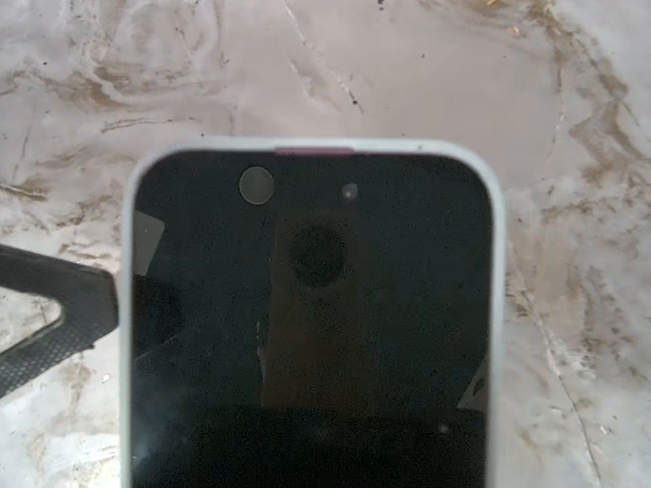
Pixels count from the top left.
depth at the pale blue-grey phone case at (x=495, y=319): 85 millimeters
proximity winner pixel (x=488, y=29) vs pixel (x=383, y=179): pixel (x=383, y=179)
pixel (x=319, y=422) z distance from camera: 85 millimeters
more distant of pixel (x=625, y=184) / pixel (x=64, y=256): pixel (x=64, y=256)
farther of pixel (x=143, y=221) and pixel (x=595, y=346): pixel (x=595, y=346)
